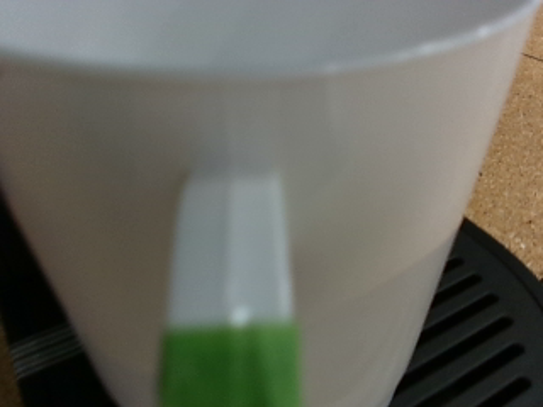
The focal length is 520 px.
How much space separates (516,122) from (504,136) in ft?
0.048

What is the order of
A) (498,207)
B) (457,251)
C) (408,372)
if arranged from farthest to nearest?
(498,207) > (457,251) > (408,372)

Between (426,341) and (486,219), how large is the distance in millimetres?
89

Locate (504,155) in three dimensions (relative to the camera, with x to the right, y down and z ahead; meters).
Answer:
(0.095, -0.020, 0.220)

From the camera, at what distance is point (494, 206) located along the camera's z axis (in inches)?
7.67

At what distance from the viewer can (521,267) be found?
0.131 meters

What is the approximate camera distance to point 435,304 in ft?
0.405

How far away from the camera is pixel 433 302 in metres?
0.124

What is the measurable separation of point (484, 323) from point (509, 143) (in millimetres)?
132

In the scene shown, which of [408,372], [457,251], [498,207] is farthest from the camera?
[498,207]

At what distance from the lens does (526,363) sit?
111mm

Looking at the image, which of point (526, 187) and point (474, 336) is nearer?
point (474, 336)

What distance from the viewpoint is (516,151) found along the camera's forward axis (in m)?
0.222

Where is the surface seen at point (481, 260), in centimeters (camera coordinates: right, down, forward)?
(5.1, 1.5, 13.3)

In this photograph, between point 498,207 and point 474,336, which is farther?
point 498,207

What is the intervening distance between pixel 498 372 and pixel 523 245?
82 mm

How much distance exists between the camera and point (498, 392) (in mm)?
107

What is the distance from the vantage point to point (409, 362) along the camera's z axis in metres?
0.111

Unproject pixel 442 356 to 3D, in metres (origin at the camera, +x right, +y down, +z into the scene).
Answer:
(0.035, 0.034, 0.114)

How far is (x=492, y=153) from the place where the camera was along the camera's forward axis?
221 mm

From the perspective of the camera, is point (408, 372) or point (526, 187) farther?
point (526, 187)

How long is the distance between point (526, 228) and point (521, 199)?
1.6cm
